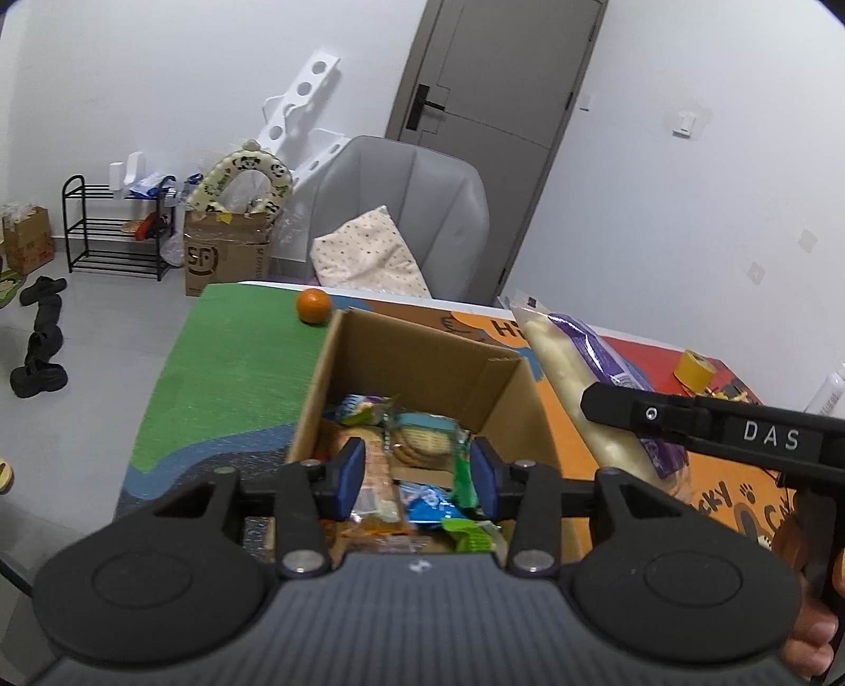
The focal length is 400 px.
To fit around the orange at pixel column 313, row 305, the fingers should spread 0.044 m.
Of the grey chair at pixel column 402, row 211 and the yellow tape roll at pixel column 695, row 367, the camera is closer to the yellow tape roll.
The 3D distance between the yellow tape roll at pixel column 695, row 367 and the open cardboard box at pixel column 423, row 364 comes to 0.583 m.
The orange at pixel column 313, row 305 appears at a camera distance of 0.443 m.
